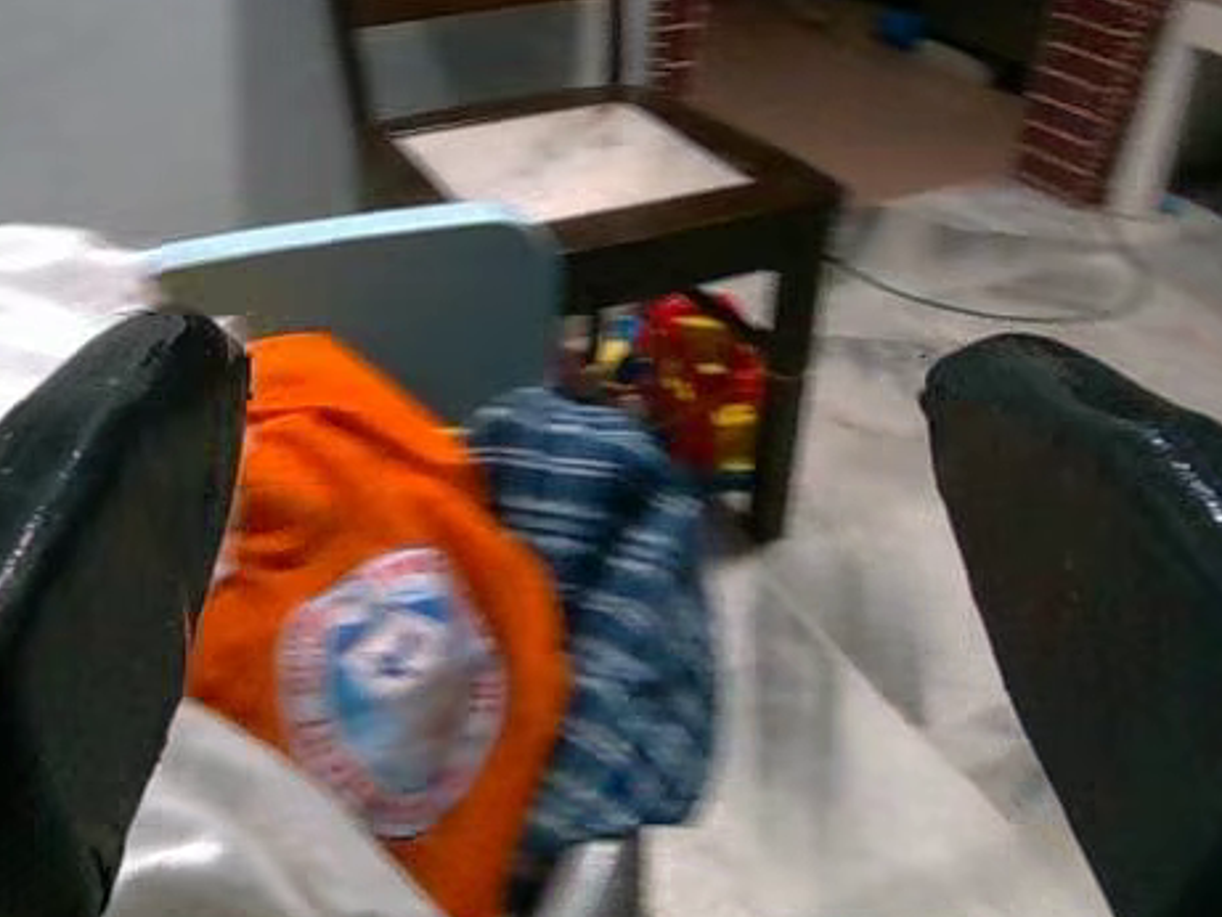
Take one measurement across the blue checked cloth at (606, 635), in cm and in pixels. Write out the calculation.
True span ≈ 13.9 cm
Endpoints: (575, 404), (633, 827)
Span in the image = sqrt((633 - 575)^2 + (827 - 404)^2) = 427 px
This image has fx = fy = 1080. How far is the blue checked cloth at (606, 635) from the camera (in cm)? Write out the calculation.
Distance from the camera = focal length * true span / span in the image = 1080 * 13.9 / 427 = 35.2 cm
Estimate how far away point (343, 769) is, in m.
0.29
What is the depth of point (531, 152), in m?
1.09
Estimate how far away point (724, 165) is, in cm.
102.8
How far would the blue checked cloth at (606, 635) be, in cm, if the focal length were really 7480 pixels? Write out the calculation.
Distance from the camera = focal length * true span / span in the image = 7480 * 13.9 / 427 = 243.5 cm
